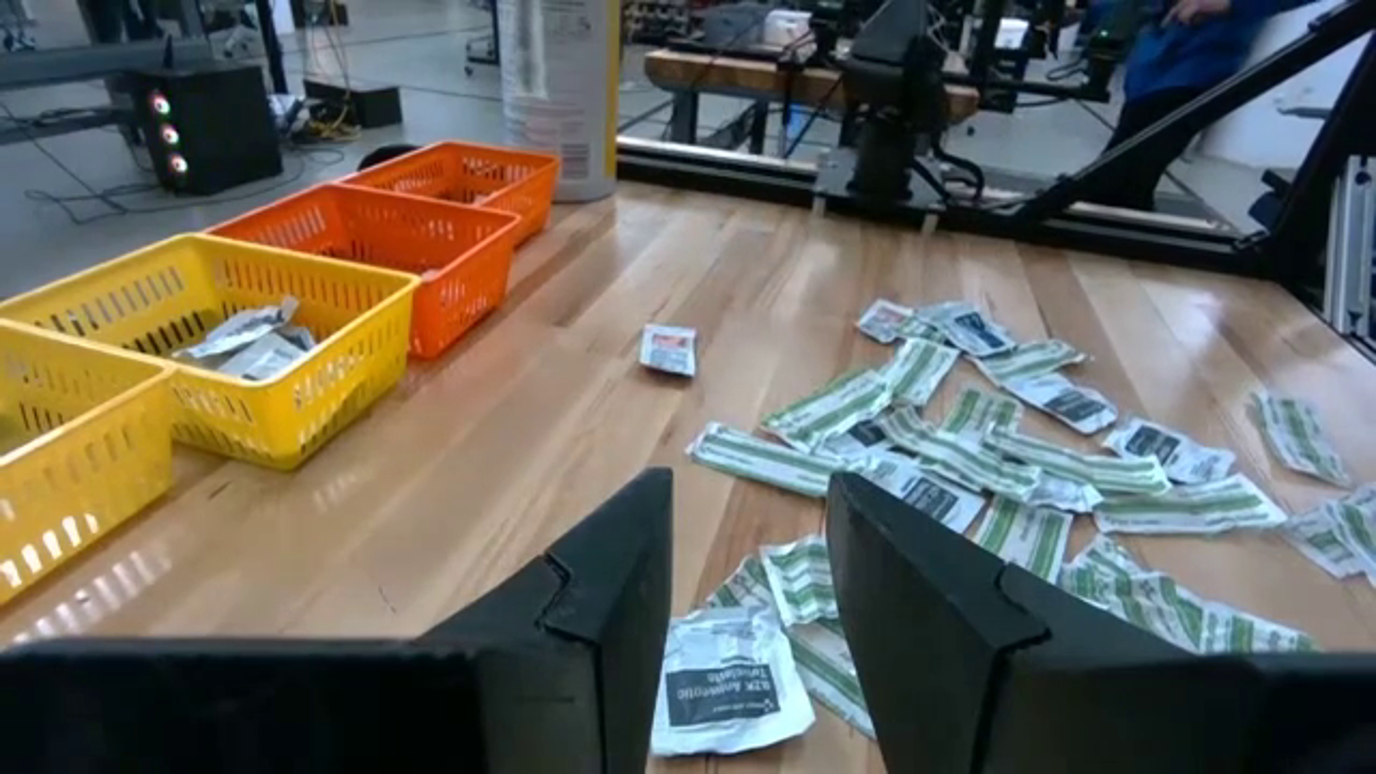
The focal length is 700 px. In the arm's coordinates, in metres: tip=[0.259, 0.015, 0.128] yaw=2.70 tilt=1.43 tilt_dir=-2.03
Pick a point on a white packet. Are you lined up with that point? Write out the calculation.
White packet: pixel (723, 678)
Where the gripper would land if lowered straight down: below the picture
Error right in the picture ≈ 0.012 m
Error up in the picture ≈ 0.077 m
Picture right, in the arm's axes = (cos(yaw), sin(yaw)) = (cos(2.70), sin(2.70)) = (-0.904, 0.427)
Picture up, in the arm's axes = (-sin(yaw), cos(yaw)) = (-0.427, -0.904)
Move = error right × picture right + error up × picture up = 0.012 × (-0.904, 0.427) + 0.077 × (-0.427, -0.904) = (-0.044, -0.064) m
New position = tip + move = (0.259, 0.015) + (-0.044, -0.064) = (0.215, -0.049) m
Distance to move = √((-0.044)² + (-0.064)²) = 0.078 m
Lined up (within 0.02 m)? 0.078 ≥ 0.02, so no
